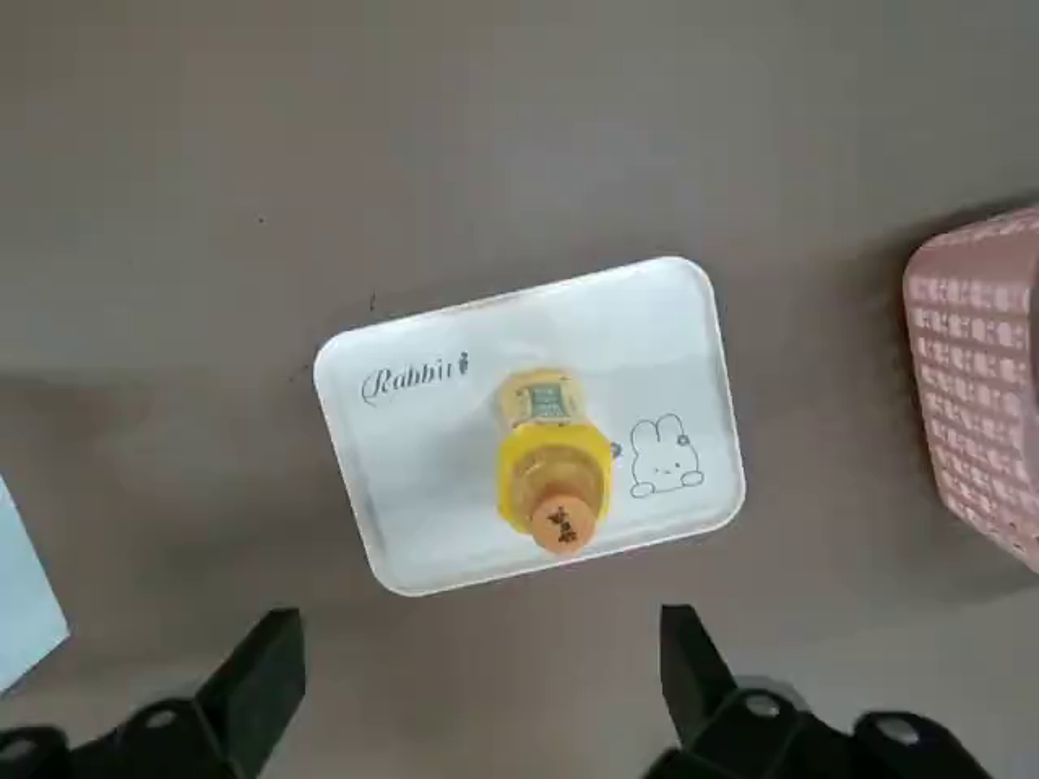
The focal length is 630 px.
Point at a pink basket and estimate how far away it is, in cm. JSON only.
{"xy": [968, 288], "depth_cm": 38.5}
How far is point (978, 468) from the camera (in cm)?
43.1
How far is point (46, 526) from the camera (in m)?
0.503
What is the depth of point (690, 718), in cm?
11.5
